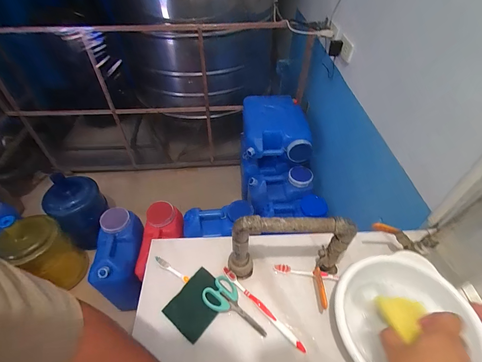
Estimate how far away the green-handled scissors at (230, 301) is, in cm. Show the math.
Edges: (223, 276), (264, 337)
Actual size across the line of sight ≈ 12.6 cm
Size in the image = √((264 - 223)² + (337 - 276)²) = 73 px
Focal length ≈ 260 px
Distance from the camera = focal length × actual size / size in the image = 260 × 12.6 / 73 = 44.9 cm
